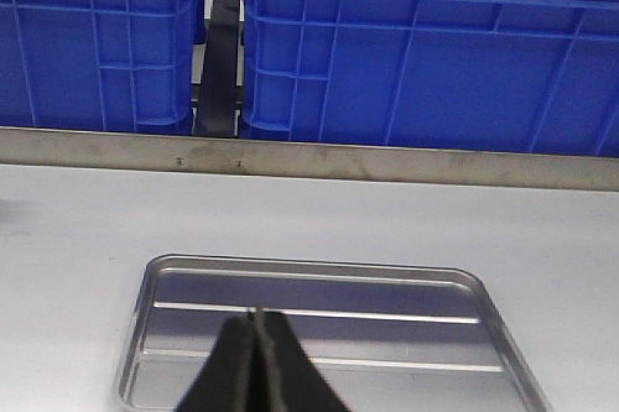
Compared with the fingertips, the tray located at (x=414, y=347) sits off to the side by 102 mm right.
Projected onto the approach axis, the distance from the fingertips to the tray located at (x=414, y=347) comes to 228 mm.
